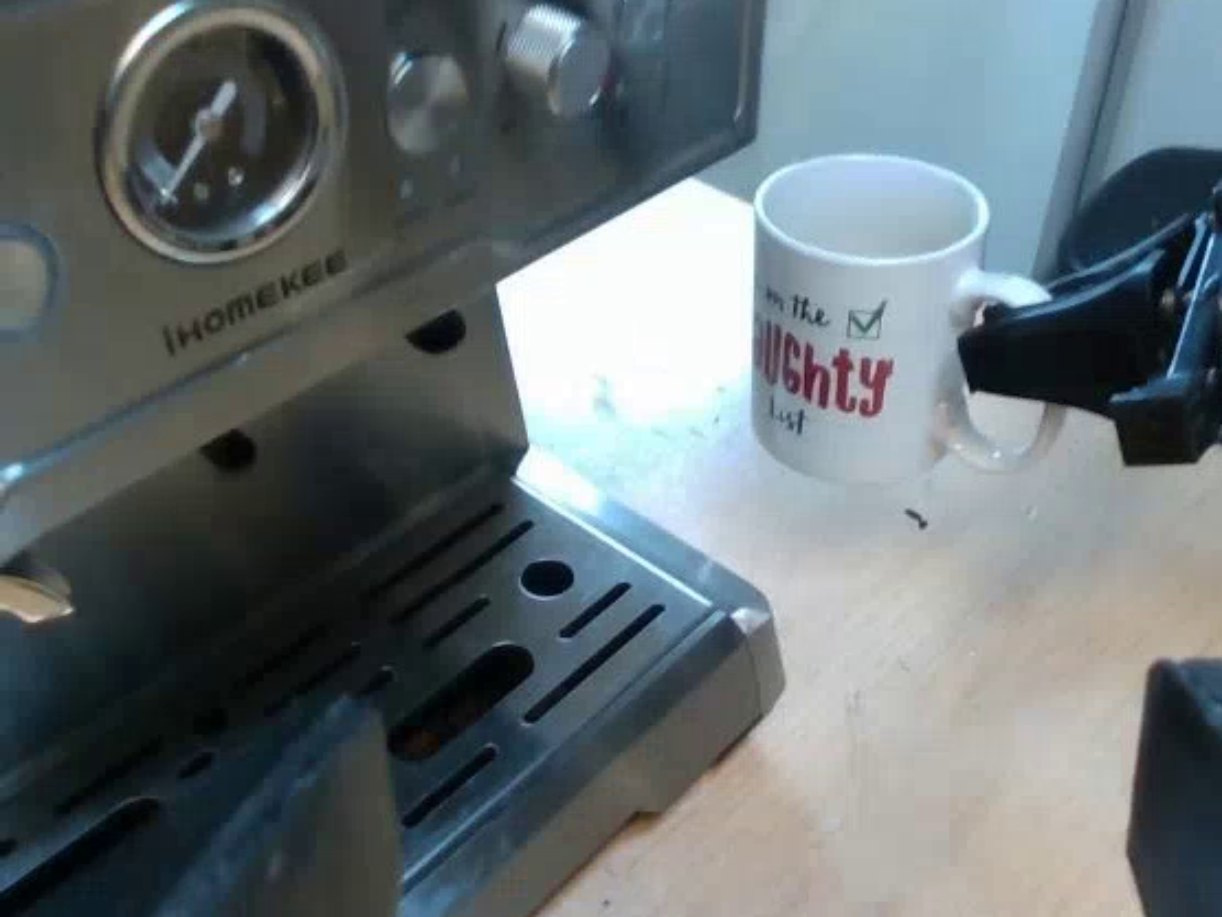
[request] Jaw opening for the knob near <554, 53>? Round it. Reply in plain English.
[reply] Best guess: 0.02 m.
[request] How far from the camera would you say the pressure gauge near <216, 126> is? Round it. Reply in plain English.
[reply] About 0.22 m.
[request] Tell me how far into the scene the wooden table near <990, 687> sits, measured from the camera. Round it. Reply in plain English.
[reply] It's roughly 0.51 m from the lens.
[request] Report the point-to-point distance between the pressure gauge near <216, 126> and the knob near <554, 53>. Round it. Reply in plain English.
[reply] They're about 0.07 m apart.
